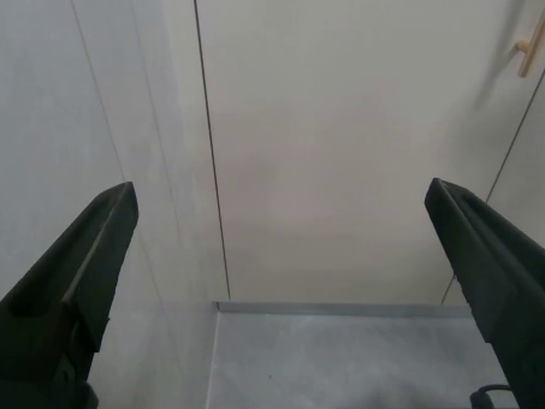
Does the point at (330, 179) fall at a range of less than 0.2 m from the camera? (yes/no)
No.
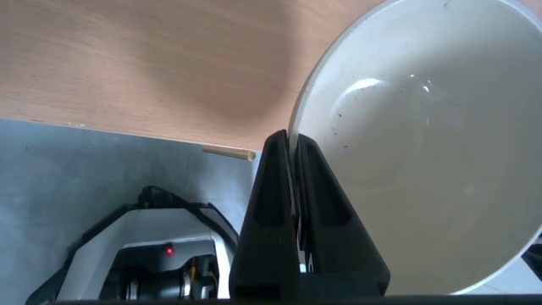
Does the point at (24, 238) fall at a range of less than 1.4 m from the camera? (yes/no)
Yes.
